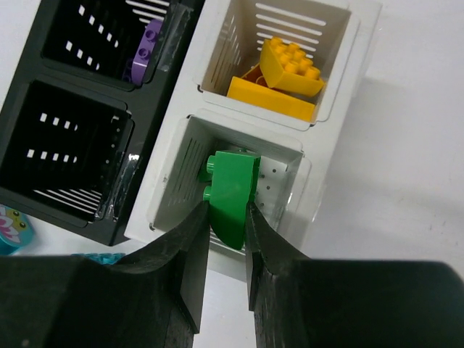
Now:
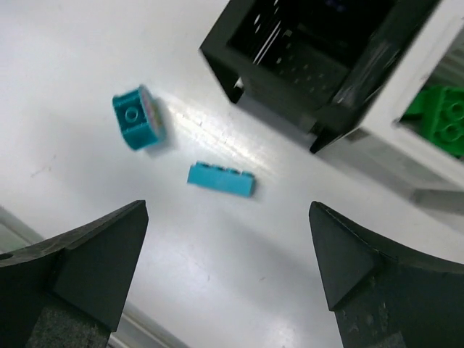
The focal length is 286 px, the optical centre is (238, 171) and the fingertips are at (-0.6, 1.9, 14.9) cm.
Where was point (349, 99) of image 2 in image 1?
[109, 212]
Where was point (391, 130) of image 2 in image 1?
[151, 231]
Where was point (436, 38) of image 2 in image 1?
[168, 143]
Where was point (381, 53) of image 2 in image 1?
[127, 164]
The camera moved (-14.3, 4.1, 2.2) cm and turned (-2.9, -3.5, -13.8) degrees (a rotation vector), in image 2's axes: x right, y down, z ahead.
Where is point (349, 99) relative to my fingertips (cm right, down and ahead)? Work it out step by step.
Match in image 1: (109, 212)
Lens distortion: small
With the camera's turn undone = (109, 212) rotated by (2.9, 3.5, 13.8) degrees = (126, 168)
Parallax in x = 126 - 349 = -223 px
Pixels from centre = 126 - 238 = -112 px
Depth = (focal length · move right - pixels from centre · move ahead) / parallax = (286 · (-14.3) - (-112) · 2.2) / (-223) = (-4089.8 - (-246.4)) / (-223) = -3843.4 / (-223) = 17.2 cm
Right of the camera = (x - centre x) · depth / focal length = (349 - 238) · 17.2 / 286 = 6.7 cm
Down from the camera = (y - centre y) · depth / focal length = (99 - 171) · 17.2 / 286 = -4.3 cm
From the fingertips = (right, down, depth) - fingertips = (6.7, -4.3, 17.2) - (-0.6, 1.9, 14.9) = (7.3, -6.2, 2.3) cm
Would closing now pinch that exact spot? no
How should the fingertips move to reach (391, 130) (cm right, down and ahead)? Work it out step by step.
Match in image 1: (151, 231)
Lens distortion: small
With the camera's turn undone = (151, 231) rotated by (2.9, 3.5, 13.8) degrees = (160, 195)
Parallax in x = 160 - 391 = -231 px
Pixels from centre = 160 - 238 = -78 px
Depth = (focal length · move right - pixels from centre · move ahead) / parallax = (286 · (-14.3) - (-78) · 2.2) / (-231) = (-4089.8 - (-171.6)) / (-231) = -3918.2 / (-231) = 17.0 cm
Right of the camera = (x - centre x) · depth / focal length = (391 - 238) · 17.0 / 286 = 9.1 cm
Down from the camera = (y - centre y) · depth / focal length = (130 - 171) · 17.0 / 286 = -2.4 cm
From the fingertips = (right, down, depth) - fingertips = (9.1, -2.4, 17.0) - (-0.6, 1.9, 14.9) = (9.7, -4.3, 2.1) cm
Would closing now pinch that exact spot? no
